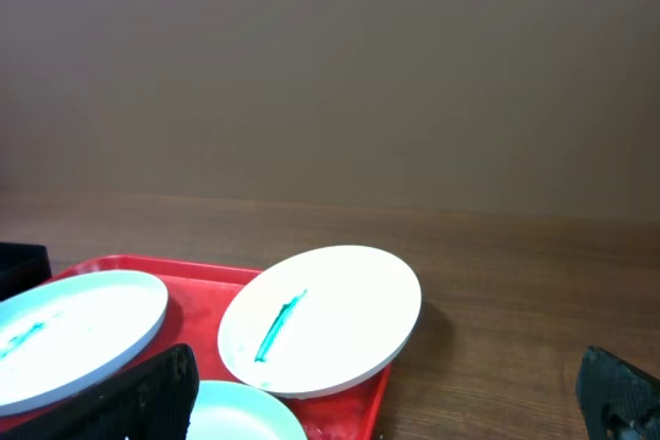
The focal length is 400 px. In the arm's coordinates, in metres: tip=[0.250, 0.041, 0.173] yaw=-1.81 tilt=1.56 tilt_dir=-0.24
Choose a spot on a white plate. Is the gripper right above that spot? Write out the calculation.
White plate: at (324, 319)
Where the gripper would land: below the image
Offset right in the image ≈ -0.065 m
Offset up in the image ≈ 0.231 m
Image right, in the arm's axes = (cos(yaw), sin(yaw)) = (cos(-1.81), sin(-1.81)) = (-0.237, -0.972)
Image up, in the arm's axes = (-sin(yaw), cos(yaw)) = (0.972, -0.237)
Move = offset right * image right + offset up * image up = -0.065 * (-0.237, -0.972) + 0.231 * (0.972, -0.237) = (0.240, 0.008) m
Target = tip + move = (0.250, 0.041) + (0.240, 0.008) = (0.490, 0.049) m
Distance to move = sqrt(0.240^2 + 0.008^2) = 0.240 m
Lined up (within 0.02 m)? 0.240 >= 0.02, so no
